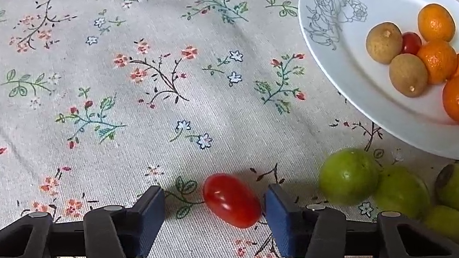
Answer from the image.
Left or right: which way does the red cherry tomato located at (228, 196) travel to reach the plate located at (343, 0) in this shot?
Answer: right
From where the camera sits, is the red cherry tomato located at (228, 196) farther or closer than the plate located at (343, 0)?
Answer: closer
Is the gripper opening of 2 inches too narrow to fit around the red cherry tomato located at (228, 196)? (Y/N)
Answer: N
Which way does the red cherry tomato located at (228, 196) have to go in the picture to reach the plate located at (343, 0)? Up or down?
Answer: up
